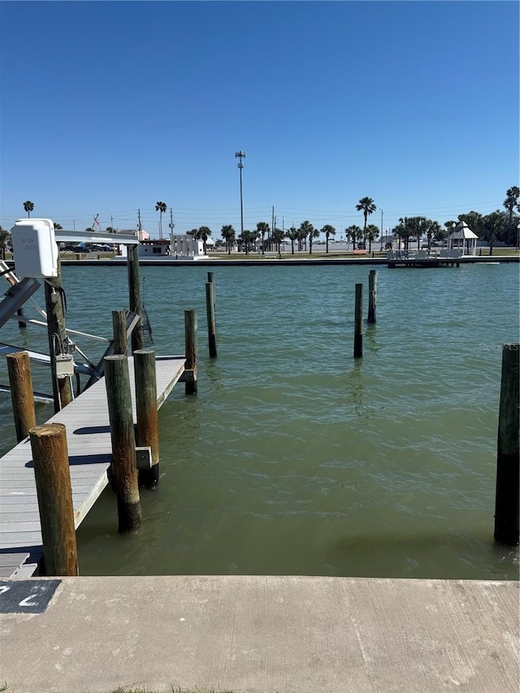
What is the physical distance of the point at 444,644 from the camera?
3215 mm

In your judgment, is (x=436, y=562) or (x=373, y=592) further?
(x=436, y=562)

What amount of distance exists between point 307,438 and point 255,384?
3714mm

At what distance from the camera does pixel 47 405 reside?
1188 centimetres

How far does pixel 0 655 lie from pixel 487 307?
30.2 meters

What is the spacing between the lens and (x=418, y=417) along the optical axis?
10.4m

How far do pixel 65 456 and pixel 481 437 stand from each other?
7.58m

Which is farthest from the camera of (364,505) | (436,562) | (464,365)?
(464,365)

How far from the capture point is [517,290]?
39.1 m

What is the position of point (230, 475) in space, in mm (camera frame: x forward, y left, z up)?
(8055, 455, -1983)

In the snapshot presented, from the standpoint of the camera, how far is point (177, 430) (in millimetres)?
10047

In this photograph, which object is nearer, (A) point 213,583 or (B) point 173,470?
(A) point 213,583

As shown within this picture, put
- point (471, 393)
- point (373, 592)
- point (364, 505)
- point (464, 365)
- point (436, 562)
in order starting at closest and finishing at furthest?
point (373, 592) → point (436, 562) → point (364, 505) → point (471, 393) → point (464, 365)

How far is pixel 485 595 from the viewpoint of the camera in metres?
3.67

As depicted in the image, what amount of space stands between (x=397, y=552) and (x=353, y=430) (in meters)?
3.84

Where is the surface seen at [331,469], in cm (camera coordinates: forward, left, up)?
(827, -112, -195)

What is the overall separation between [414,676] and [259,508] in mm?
4227

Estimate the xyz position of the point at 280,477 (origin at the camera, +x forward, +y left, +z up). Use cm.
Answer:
(798, -31, -199)

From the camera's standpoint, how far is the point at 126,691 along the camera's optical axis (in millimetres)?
2844

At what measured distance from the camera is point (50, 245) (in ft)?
23.6

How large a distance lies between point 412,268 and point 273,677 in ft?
217

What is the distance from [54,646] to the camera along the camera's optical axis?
3176 millimetres

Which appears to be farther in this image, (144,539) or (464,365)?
(464,365)
